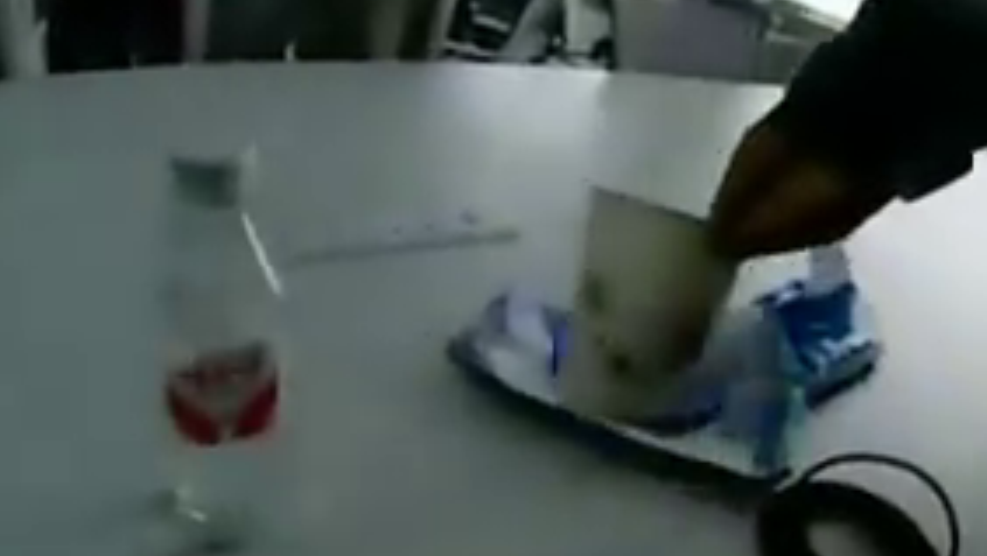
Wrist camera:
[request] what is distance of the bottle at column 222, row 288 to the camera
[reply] Estimated at 0.242 meters.
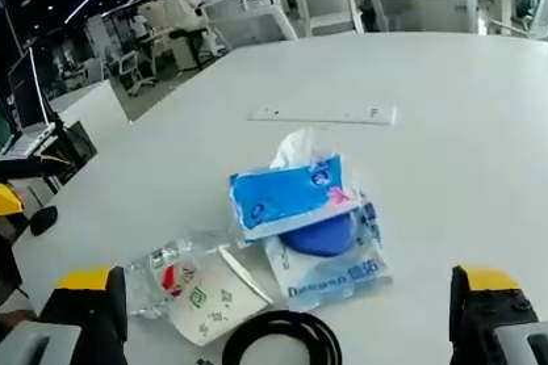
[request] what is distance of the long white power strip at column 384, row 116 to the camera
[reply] Estimated at 0.480 meters.
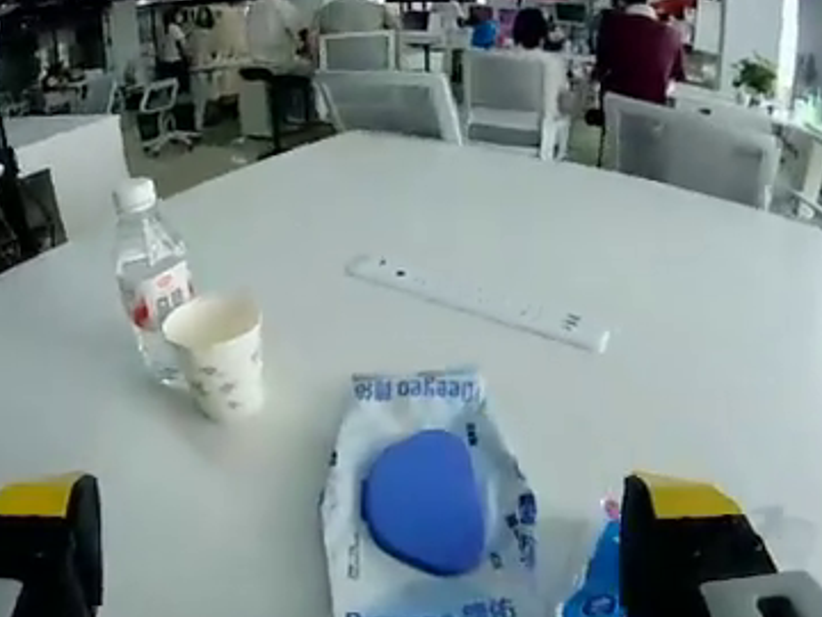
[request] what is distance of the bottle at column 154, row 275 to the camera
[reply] Estimated at 0.351 meters.
